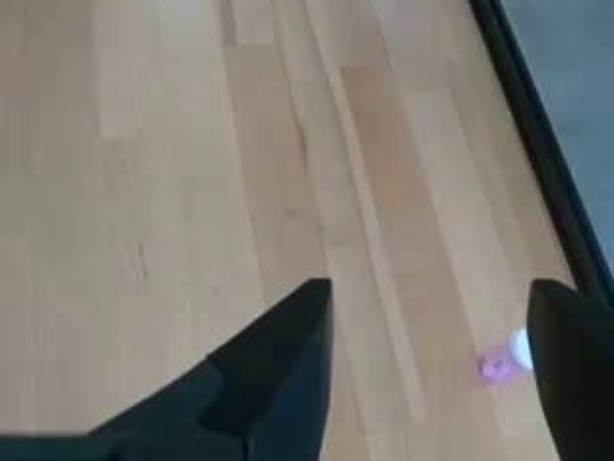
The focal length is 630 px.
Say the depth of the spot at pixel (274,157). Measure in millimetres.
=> 474 mm
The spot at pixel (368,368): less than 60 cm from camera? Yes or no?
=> Yes
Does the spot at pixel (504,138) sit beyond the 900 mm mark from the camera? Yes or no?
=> No
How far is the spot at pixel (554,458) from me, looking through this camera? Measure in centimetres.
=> 41.6 cm
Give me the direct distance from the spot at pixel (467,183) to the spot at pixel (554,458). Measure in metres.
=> 0.214 m
